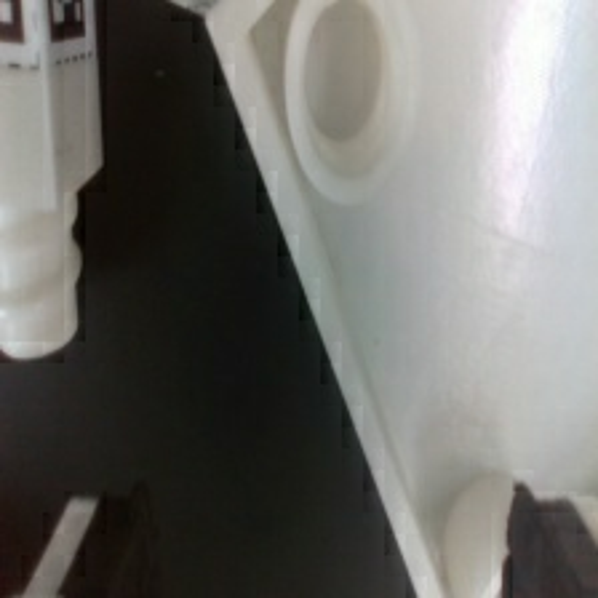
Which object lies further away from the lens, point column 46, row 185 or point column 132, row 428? point column 132, row 428
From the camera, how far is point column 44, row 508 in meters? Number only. 0.153
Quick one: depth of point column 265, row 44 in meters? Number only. 0.123
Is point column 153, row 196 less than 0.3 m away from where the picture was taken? yes
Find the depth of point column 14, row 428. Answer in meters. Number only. 0.147
